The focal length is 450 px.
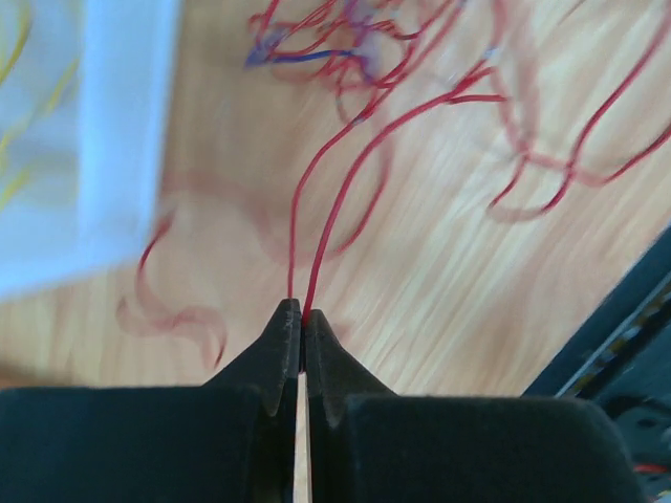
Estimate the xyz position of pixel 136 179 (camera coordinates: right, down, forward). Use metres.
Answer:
(-0.069, -0.025, 0.154)

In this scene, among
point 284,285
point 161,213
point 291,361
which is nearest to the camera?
point 291,361

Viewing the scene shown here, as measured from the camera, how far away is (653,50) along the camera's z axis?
0.169 metres

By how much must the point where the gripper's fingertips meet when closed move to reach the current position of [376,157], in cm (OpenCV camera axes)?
(2.7, -5.9, 4.0)

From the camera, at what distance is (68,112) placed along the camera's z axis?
0.563 feet

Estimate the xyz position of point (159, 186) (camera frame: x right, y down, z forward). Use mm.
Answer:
(-77, -29, 194)

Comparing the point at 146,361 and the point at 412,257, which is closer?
the point at 412,257

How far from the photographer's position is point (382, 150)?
188 mm

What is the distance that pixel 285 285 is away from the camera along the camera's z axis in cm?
22.3

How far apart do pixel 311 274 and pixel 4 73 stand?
15.0cm

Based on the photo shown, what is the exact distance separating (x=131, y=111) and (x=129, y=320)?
133 millimetres

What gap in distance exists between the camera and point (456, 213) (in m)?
0.203

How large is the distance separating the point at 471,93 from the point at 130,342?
20.9 centimetres

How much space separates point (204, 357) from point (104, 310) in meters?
0.059

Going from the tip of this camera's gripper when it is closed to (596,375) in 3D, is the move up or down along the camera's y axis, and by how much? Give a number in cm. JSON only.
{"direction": "down", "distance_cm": 5.1}

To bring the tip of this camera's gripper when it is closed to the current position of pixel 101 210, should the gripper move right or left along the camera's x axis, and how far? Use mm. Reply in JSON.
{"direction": "left", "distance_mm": 71}

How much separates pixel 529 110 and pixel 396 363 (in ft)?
0.467

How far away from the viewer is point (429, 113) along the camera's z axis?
0.180 m

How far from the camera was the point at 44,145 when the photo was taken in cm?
17.6

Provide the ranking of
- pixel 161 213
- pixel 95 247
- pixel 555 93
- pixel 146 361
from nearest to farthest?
pixel 95 247 → pixel 555 93 → pixel 161 213 → pixel 146 361

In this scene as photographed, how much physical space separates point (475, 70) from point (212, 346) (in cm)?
18.4

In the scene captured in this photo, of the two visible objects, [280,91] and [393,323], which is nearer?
[280,91]

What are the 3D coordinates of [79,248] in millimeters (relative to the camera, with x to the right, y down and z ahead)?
(-90, -1, 152)

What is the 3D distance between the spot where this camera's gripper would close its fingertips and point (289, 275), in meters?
0.073

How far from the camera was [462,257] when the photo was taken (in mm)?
215

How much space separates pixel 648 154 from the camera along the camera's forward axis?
0.190 meters

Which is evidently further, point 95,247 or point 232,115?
point 232,115
